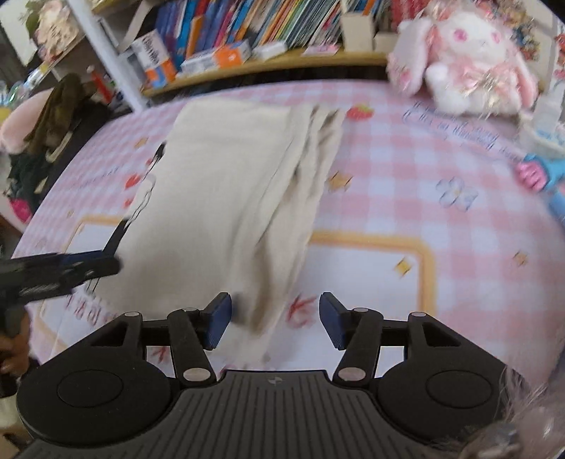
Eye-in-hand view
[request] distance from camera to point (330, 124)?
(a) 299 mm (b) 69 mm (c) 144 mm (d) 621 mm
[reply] (a)
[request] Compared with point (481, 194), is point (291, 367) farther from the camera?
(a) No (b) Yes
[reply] (a)
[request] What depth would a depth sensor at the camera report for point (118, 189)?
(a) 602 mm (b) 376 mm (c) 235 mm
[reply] (b)
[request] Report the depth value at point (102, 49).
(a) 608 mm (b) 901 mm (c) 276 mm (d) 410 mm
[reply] (d)
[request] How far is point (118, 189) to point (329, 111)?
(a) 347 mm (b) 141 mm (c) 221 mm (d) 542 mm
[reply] (a)
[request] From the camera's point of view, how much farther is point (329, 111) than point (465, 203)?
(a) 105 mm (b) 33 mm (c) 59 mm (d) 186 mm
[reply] (a)
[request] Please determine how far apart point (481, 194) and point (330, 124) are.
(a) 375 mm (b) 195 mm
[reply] (b)
